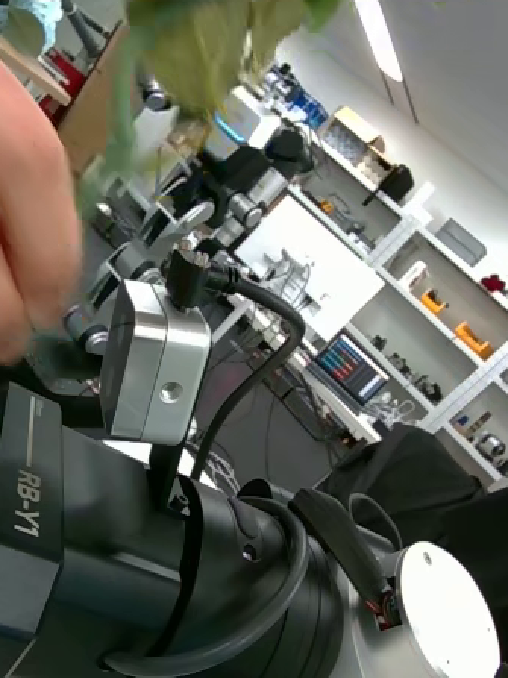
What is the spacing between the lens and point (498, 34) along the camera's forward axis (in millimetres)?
4012

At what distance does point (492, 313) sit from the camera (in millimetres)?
5440

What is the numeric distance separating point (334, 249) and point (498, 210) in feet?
10.956

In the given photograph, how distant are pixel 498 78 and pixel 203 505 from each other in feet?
16.182

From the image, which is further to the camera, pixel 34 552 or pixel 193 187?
pixel 193 187

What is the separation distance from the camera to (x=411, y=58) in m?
5.195

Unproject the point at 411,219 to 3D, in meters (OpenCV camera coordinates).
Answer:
(1.462, -1.105, 5.728)

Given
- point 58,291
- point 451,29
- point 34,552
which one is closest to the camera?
point 34,552

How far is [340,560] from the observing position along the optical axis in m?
0.230

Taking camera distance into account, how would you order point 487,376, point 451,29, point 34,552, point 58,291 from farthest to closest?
point 487,376 → point 451,29 → point 58,291 → point 34,552

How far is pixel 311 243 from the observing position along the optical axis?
3.107 meters

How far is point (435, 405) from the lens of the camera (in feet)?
17.470

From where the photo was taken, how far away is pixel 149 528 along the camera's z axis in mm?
191

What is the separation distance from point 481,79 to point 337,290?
2559mm

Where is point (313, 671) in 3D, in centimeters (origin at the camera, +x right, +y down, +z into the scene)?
(2.2, 12.5, 21.4)

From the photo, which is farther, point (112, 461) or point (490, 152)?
point (490, 152)

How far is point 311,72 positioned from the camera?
649.8 centimetres

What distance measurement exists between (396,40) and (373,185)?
125.1 centimetres

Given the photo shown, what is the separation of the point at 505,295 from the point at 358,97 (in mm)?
2523

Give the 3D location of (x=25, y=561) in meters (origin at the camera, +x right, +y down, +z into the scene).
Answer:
(-0.060, 0.058, 0.148)

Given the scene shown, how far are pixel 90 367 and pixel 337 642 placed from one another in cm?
242.4

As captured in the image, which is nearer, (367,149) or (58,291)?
(58,291)

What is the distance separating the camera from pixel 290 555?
0.216 metres
